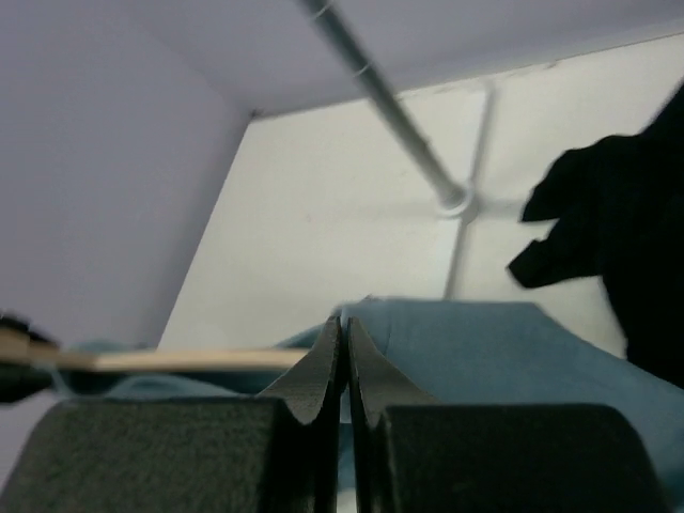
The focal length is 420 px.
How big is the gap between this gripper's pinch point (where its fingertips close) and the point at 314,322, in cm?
48.1

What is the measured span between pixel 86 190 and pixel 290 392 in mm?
842

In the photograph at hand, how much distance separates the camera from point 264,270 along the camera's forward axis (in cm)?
73.3

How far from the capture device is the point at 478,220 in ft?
1.73

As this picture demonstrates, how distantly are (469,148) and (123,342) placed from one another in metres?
0.74

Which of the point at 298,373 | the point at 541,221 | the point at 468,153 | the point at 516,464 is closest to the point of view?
the point at 516,464

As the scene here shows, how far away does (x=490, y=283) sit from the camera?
488 mm

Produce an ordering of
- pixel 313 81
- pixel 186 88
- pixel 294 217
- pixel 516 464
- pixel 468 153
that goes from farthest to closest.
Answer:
pixel 186 88, pixel 313 81, pixel 294 217, pixel 468 153, pixel 516 464

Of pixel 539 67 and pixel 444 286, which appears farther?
pixel 539 67

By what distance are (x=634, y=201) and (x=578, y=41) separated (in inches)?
11.55

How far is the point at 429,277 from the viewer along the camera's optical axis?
0.53 m

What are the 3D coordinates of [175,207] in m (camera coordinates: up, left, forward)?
(0.118, 0.373, 0.894)

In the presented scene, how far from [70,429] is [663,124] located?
54.5 cm

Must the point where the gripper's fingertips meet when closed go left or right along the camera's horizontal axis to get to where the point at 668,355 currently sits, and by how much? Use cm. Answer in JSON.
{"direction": "right", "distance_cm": 24.3}

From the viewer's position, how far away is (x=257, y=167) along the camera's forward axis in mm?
874

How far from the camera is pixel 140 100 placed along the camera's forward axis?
0.82 metres

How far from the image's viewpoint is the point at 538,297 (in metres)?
0.45

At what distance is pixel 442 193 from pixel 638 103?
23.5 centimetres

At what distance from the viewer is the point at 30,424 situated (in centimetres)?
73.1

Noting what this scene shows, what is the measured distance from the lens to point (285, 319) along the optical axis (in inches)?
25.95

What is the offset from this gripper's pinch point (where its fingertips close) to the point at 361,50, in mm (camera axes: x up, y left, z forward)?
(191, -11, 191)

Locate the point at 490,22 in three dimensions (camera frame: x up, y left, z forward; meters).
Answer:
(0.329, -0.191, 0.570)

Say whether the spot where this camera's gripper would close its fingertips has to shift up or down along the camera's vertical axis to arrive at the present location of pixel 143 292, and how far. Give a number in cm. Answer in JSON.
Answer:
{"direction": "down", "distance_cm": 4.2}

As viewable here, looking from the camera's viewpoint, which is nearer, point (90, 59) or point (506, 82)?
point (506, 82)

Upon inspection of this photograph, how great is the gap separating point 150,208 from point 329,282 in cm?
45.7

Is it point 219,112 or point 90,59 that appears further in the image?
point 219,112

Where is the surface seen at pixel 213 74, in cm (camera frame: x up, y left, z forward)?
(41.1, 29.8, 90.7)
